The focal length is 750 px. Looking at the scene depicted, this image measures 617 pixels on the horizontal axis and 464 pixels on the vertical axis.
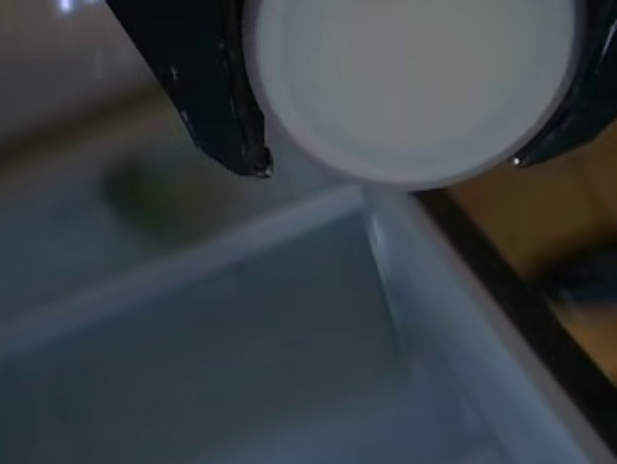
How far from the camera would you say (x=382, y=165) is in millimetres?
88

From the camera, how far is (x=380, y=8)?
0.249ft

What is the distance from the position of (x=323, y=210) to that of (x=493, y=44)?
565 millimetres

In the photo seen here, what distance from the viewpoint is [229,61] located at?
0.078 metres

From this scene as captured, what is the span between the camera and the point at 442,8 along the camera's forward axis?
76mm

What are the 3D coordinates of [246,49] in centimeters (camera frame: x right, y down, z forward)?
(-0.6, -1.9, 7.9)

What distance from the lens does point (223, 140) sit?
0.298 feet

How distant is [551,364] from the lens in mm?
423

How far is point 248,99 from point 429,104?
0.067ft

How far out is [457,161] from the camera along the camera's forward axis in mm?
88

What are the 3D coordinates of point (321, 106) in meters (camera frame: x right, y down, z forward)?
(0.001, -0.014, 0.083)

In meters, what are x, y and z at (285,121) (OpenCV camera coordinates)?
(-0.003, -0.012, 0.084)

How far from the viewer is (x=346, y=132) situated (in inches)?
3.35

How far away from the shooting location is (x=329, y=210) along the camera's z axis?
643 mm
